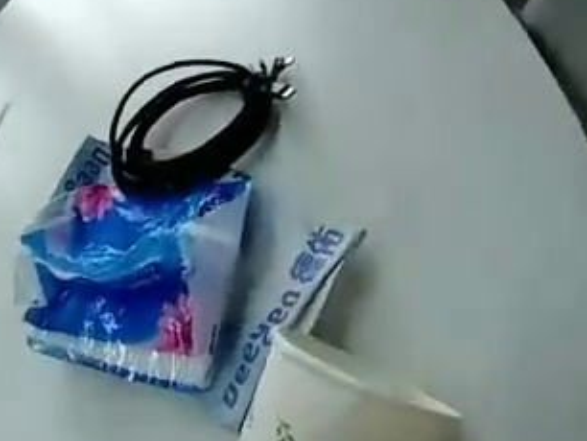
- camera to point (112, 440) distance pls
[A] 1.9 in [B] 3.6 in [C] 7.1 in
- C
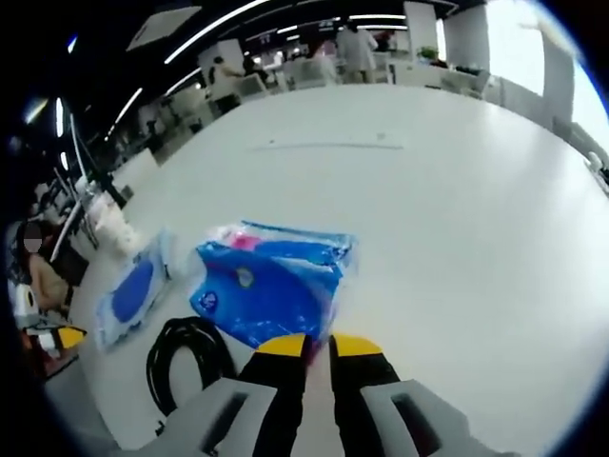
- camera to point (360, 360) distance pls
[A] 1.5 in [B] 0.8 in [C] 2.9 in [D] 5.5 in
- C
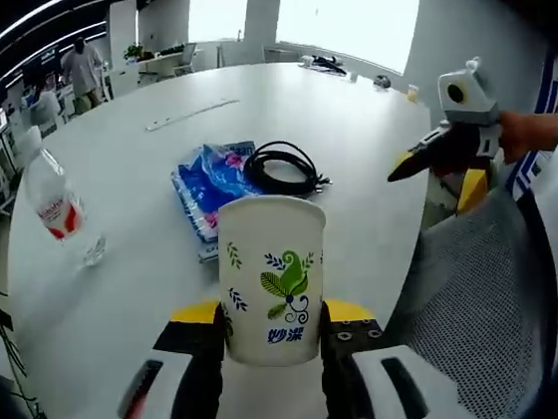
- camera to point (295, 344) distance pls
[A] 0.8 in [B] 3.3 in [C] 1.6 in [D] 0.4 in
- B
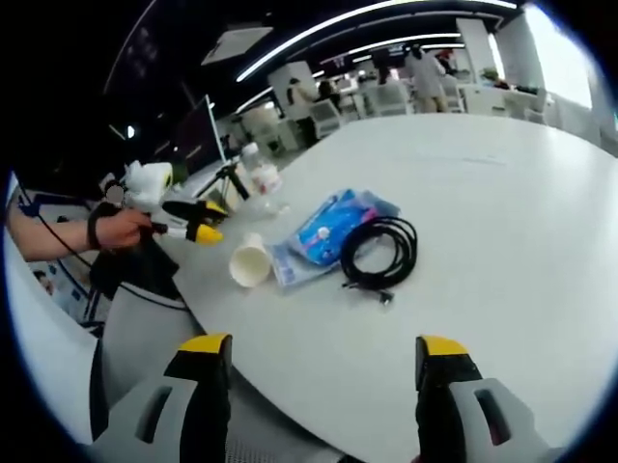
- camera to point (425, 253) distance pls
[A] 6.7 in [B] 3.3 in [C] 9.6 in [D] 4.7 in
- C
